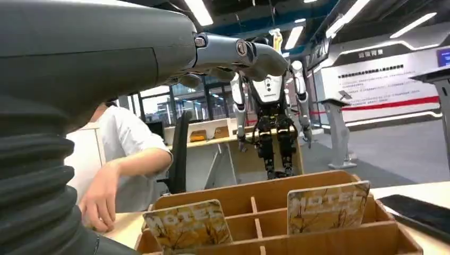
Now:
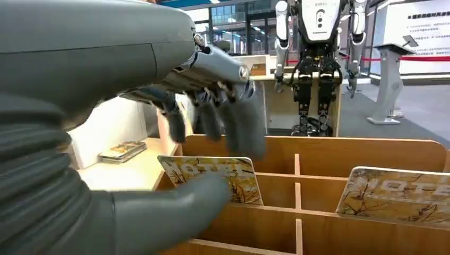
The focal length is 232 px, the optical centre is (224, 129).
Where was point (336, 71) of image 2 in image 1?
[291, 126]
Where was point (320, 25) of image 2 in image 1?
[269, 89]
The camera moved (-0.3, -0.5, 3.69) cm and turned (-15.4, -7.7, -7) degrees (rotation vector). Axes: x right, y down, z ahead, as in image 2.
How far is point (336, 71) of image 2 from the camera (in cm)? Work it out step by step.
Same point in image 1: (291, 126)
Lens distortion: small
Corrected for the turn = (291, 126) rotated by (15.4, 7.7, 7) degrees = (334, 71)
Parallax in x = 334 − 336 = -2 px, too small to triangulate
Depth ≈ 136.4 cm
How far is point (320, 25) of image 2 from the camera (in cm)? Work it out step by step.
Same point in image 1: (269, 89)
Lens distortion: small
Corrected for the turn = (269, 89) rotated by (15.4, 7.7, 7) degrees = (317, 26)
Parallax in x = 317 − 320 = -3 px, too small to triangulate
Depth ≈ 115.2 cm
